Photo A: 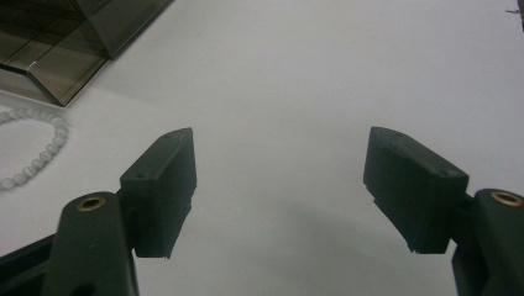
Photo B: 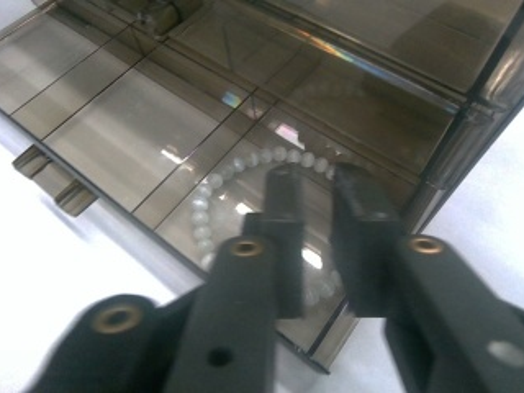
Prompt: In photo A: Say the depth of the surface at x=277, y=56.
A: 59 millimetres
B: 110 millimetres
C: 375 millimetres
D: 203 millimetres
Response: D

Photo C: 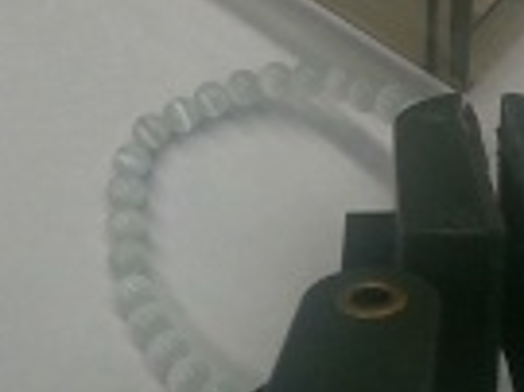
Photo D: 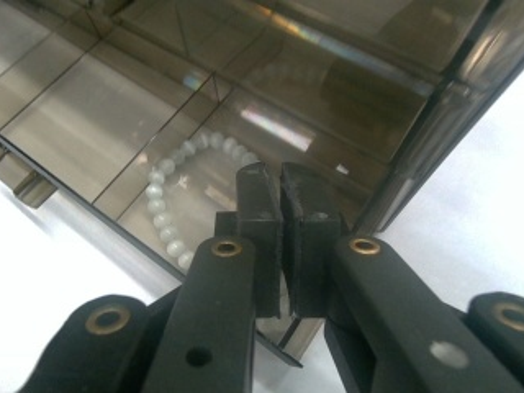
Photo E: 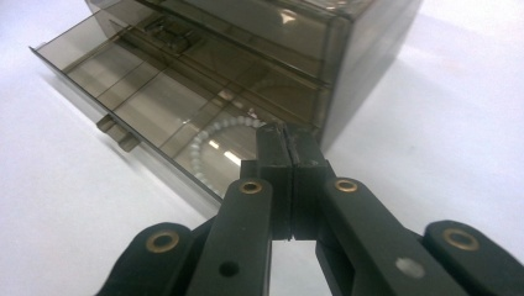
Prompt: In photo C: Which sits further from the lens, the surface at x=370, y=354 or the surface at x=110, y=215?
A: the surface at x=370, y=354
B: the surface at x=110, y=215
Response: B

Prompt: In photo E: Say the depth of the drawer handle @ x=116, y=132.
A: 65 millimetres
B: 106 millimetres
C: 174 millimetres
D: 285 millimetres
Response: C

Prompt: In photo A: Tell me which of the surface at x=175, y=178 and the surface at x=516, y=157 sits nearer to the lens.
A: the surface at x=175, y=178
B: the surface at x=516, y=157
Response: A

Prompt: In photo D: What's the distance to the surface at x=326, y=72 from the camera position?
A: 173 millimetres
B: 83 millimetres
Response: B

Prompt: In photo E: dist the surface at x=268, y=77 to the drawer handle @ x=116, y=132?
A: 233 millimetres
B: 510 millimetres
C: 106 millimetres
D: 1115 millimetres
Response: C

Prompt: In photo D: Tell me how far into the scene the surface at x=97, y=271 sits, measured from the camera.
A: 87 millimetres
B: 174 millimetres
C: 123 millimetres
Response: C

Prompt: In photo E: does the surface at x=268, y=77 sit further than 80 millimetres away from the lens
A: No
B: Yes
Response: B

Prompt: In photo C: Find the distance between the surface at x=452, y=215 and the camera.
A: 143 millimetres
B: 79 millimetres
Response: B

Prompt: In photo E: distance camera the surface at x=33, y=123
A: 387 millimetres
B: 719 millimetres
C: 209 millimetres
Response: C

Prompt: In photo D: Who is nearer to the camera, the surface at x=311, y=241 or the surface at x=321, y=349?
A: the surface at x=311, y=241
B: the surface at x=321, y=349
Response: A

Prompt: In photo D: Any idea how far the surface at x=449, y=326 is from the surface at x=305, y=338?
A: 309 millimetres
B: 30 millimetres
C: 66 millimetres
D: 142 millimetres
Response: C

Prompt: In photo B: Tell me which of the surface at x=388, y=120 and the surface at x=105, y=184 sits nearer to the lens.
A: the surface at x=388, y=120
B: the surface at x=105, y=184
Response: A

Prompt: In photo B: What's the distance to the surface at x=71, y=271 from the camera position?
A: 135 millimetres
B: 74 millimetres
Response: A

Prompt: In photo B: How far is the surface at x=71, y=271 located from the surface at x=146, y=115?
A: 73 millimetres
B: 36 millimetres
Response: A

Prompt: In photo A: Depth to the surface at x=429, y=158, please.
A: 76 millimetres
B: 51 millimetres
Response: A

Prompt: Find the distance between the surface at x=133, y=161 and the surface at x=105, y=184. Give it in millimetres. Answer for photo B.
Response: 14 millimetres

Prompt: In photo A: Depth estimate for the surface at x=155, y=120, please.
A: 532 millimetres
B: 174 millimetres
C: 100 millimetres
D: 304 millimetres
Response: B

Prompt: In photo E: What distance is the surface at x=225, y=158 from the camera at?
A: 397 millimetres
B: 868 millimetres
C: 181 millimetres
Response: C

